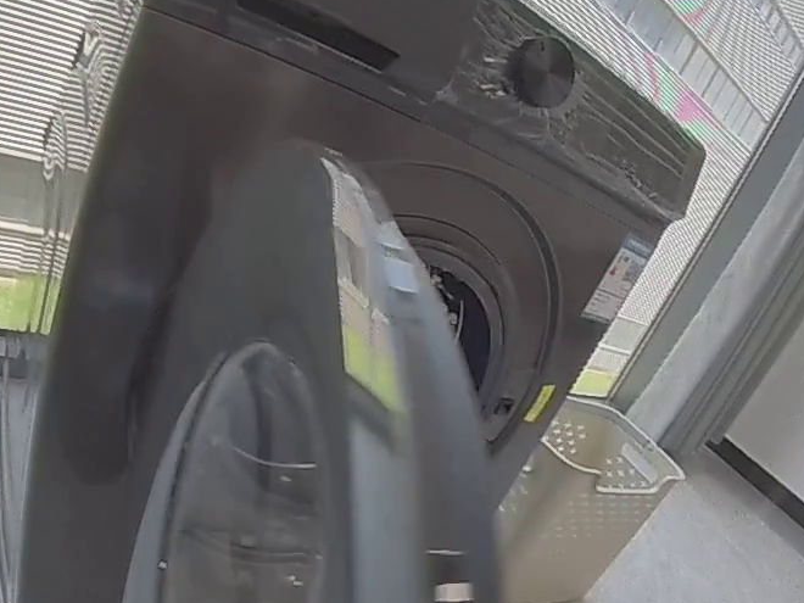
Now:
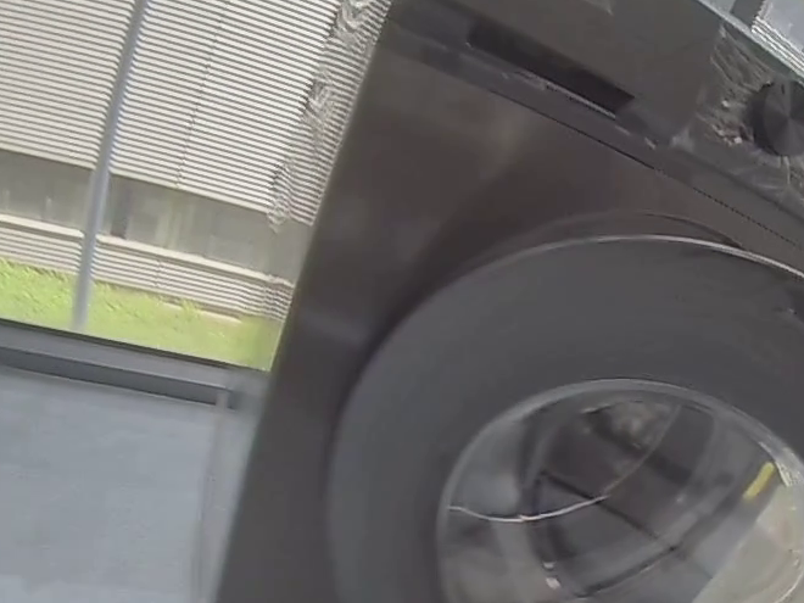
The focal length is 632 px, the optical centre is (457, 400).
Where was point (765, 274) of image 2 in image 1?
[519, 226]
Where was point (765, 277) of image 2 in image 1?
[519, 228]
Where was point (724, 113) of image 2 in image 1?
[486, 69]
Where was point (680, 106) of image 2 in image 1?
[444, 63]
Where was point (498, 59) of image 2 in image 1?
[267, 18]
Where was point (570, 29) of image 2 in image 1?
out of view
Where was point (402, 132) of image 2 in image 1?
[170, 93]
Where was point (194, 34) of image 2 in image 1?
out of view
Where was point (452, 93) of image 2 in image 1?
[220, 53]
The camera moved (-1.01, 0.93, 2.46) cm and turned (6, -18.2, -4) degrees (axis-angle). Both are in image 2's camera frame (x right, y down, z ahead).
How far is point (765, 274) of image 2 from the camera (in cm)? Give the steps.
Same point in image 1: (519, 226)
Lens distortion: too large to triangulate
Depth: about 31.7 cm
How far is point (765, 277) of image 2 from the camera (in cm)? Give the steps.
Same point in image 1: (519, 228)
Lens distortion: too large to triangulate
Depth: about 31.7 cm
